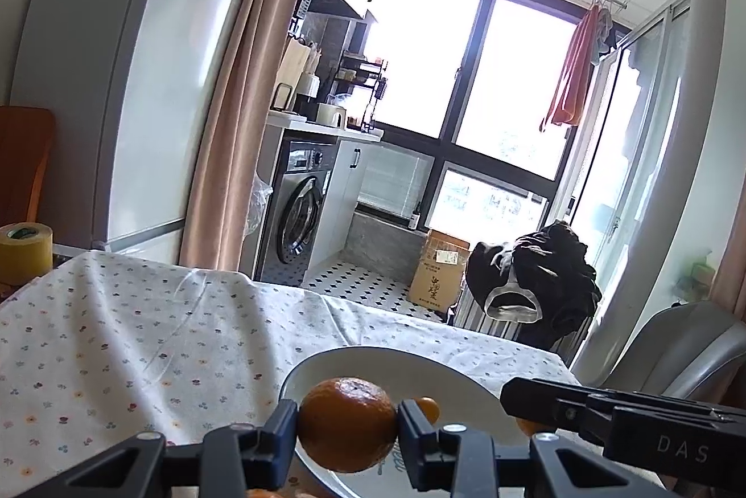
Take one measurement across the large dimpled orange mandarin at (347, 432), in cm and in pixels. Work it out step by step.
Real size: about 3.3 cm
Edge pixels: (347, 377), (347, 473)
Apparent size = 473 - 377 = 96 px
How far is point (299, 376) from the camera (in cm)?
32.7
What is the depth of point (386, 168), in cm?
285.9
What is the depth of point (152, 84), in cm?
81.2
